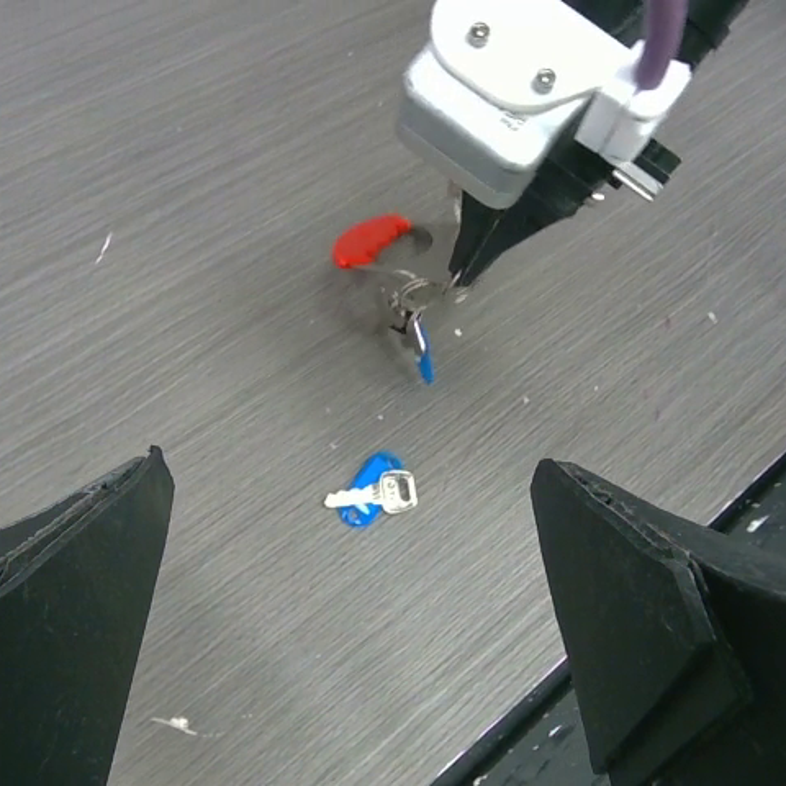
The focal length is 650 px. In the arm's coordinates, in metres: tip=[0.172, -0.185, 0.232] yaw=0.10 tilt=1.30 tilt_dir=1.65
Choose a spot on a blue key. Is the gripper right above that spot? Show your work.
Blue key: at (377, 488)
Spot straight below the gripper: (323, 594)
Gap right in the picture ≈ 0.030 m
Gap up in the picture ≈ 0.058 m
Picture right, in the arm's axes = (cos(yaw), sin(yaw)) = (cos(0.10), sin(0.10)) = (0.995, 0.100)
Picture up, in the arm's axes = (-sin(yaw), cos(yaw)) = (-0.100, 0.995)
Move = gap right × picture right + gap up × picture up = 0.030 × (0.995, 0.100) + 0.058 × (-0.100, 0.995) = (0.024, 0.061) m
Target = tip + move = (0.172, -0.185) + (0.024, 0.061) = (0.196, -0.124) m
Distance to move = √(0.024² + 0.061²) = 0.066 m
Lined up (within 0.02 m)? 0.066 ≥ 0.02, so no
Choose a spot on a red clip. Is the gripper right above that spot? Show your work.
Red clip: at (372, 241)
Spot straight below the gripper: (323, 594)
Gap right in the picture ≈ 0.028 m
Gap up in the picture ≈ 0.231 m
Picture right, in the arm's axes = (cos(yaw), sin(yaw)) = (cos(0.10), sin(0.10)) = (0.995, 0.100)
Picture up, in the arm's axes = (-sin(yaw), cos(yaw)) = (-0.100, 0.995)
Move = gap right × picture right + gap up × picture up = 0.028 × (0.995, 0.100) + 0.231 × (-0.100, 0.995) = (0.005, 0.233) m
Target = tip + move = (0.172, -0.185) + (0.005, 0.233) = (0.177, 0.048) m
Distance to move = √(0.005² + 0.233²) = 0.233 m
Lined up (within 0.02 m)? 0.233 ≥ 0.02, so no
